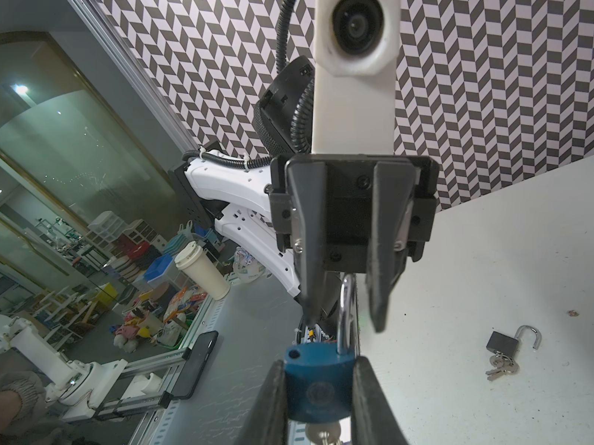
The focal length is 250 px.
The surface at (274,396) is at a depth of 7.1cm.
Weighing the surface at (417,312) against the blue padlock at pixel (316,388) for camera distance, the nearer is the blue padlock at pixel (316,388).
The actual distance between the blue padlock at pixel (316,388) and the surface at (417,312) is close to 44.1cm.
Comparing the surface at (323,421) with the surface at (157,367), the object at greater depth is the surface at (157,367).
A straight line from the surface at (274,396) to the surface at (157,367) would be 86.1cm long.
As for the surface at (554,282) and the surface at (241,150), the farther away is the surface at (241,150).
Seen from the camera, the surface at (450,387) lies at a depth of 33.4cm.
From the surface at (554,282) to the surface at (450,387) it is 23.3cm.
